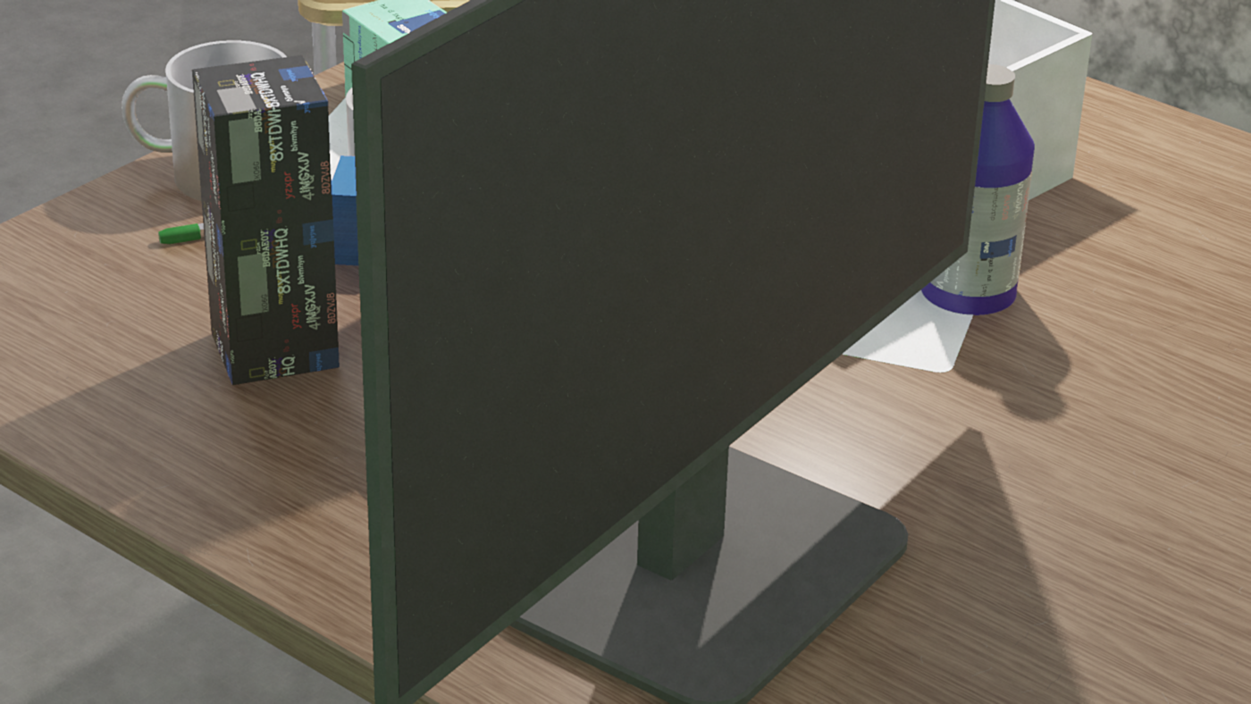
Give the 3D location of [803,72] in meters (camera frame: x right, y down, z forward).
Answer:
(0.097, -0.152, 1.409)

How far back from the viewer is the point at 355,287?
1796mm

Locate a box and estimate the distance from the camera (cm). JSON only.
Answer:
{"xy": [267, 217], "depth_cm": 163.0}

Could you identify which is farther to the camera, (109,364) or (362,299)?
(109,364)

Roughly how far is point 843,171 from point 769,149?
9.7 centimetres

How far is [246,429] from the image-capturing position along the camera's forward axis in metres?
1.65

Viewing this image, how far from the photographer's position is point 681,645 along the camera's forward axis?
1458 millimetres

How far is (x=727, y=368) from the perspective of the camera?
145.3cm

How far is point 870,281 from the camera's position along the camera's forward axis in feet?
5.16

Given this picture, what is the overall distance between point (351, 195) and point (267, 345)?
0.515 ft

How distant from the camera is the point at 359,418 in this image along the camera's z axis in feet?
5.45

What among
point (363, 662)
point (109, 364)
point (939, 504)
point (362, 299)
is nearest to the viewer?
point (362, 299)

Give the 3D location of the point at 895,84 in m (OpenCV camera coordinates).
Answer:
(0.158, -0.156, 1.509)

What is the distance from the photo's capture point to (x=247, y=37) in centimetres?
410.7

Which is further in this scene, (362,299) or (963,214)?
(963,214)

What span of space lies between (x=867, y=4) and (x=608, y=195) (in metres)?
0.25

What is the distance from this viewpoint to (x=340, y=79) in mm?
2062

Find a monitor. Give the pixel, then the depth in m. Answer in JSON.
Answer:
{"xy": [638, 316], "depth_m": 1.348}

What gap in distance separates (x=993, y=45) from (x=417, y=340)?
0.89m
